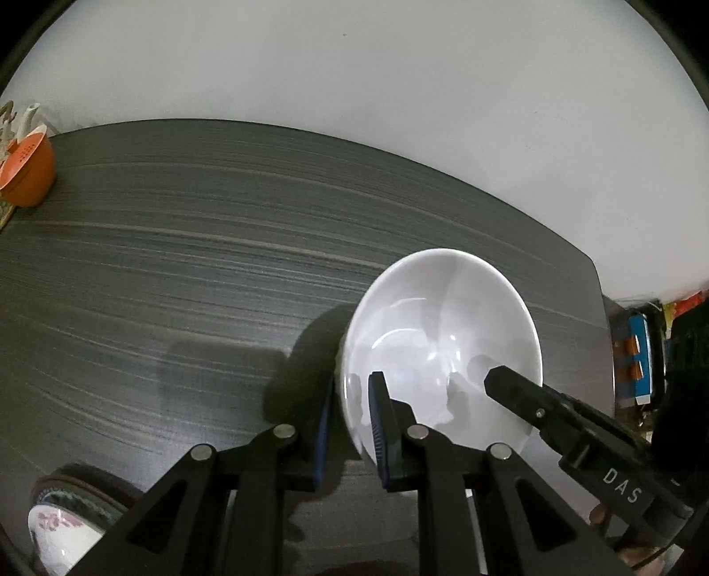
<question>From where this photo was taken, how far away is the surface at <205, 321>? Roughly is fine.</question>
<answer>0.15 m</answer>
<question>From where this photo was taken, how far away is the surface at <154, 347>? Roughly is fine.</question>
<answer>0.14 m</answer>
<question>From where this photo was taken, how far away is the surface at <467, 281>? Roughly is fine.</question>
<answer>0.13 m</answer>
